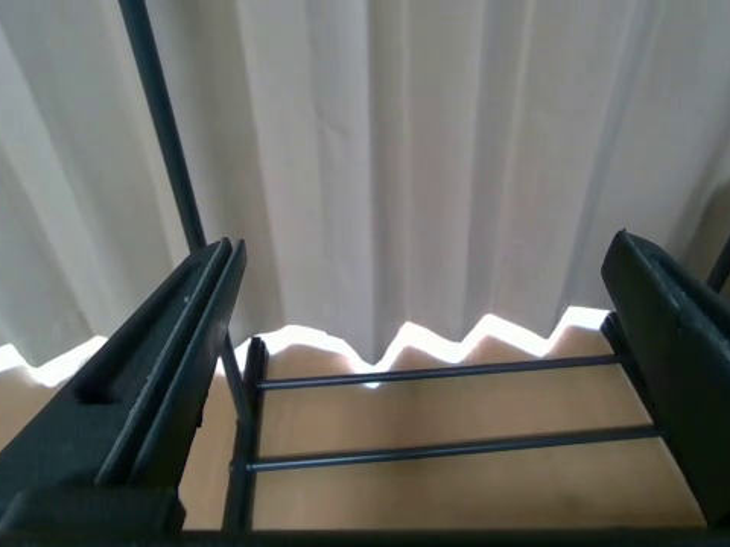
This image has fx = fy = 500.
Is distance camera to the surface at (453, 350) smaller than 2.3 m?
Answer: Yes.
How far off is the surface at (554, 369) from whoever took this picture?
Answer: 0.998 m.
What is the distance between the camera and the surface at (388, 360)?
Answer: 1.033 m.
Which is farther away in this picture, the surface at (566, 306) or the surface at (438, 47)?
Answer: The surface at (566, 306).
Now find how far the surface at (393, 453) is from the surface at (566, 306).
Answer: 0.461 m.
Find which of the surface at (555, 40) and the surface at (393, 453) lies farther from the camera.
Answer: The surface at (393, 453).
